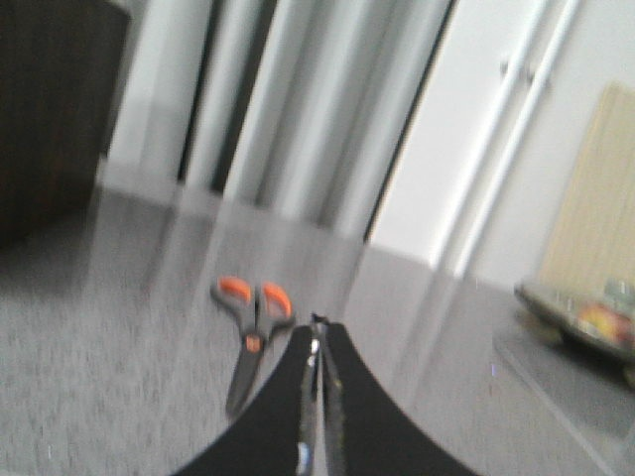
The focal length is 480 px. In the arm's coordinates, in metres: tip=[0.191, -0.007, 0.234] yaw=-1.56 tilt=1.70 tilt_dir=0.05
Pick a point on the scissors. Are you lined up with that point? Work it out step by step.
Scissors: at (261, 309)
Spot straight below the gripper: below the picture
Offset right in the picture ≈ -0.020 m
Offset up in the picture ≈ 0.293 m
Picture right, in the arm's axes = (cos(yaw), sin(yaw)) = (cos(-1.56), sin(-1.56)) = (0.011, -1.000)
Picture up, in the arm's axes = (-sin(yaw), cos(yaw)) = (1.000, 0.011)
Move = offset right · picture right + offset up · picture up = -0.020 · (0.011, -1.000) + 0.293 · (1.000, 0.011) = (0.293, 0.023) m
Target = tip + move = (0.191, -0.007) + (0.293, 0.023) = (0.484, 0.016) m
Length of the move = √(0.293² + 0.023²) = 0.294 m
Lined up (within 0.02 m)? 0.294 ≥ 0.02, so no
